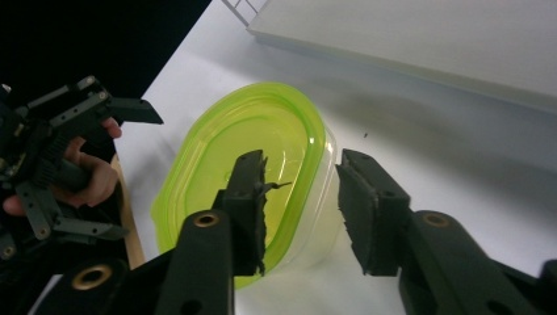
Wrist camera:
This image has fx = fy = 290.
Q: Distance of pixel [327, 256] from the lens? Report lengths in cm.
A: 15.8cm.
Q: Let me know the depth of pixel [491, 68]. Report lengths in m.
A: It's about 0.129m away.
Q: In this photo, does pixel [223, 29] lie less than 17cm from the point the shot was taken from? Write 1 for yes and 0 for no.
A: 0
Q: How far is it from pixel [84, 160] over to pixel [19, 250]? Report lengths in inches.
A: 4.2in
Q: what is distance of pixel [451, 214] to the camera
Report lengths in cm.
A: Around 13.0cm.
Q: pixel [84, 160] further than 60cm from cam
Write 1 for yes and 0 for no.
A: 0
